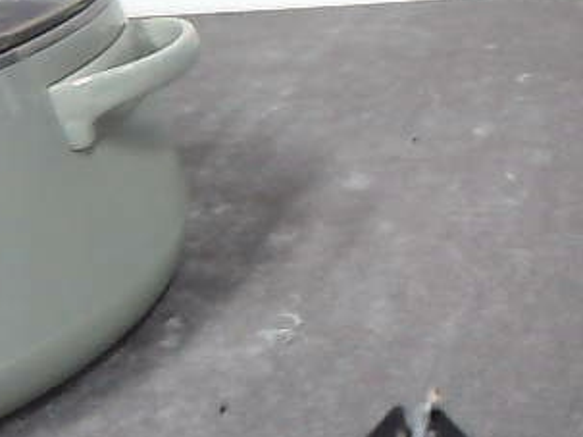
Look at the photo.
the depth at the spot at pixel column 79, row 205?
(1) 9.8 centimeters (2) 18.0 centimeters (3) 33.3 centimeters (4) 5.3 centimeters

(3)

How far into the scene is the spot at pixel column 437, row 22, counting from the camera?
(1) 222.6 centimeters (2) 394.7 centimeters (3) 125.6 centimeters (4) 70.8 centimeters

(4)

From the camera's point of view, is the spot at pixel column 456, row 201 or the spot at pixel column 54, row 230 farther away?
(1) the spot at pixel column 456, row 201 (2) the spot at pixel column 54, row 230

(1)

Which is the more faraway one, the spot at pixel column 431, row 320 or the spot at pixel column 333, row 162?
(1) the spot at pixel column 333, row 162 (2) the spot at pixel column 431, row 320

(1)

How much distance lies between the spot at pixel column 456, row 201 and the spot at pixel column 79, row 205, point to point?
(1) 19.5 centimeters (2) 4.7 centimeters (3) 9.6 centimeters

(1)

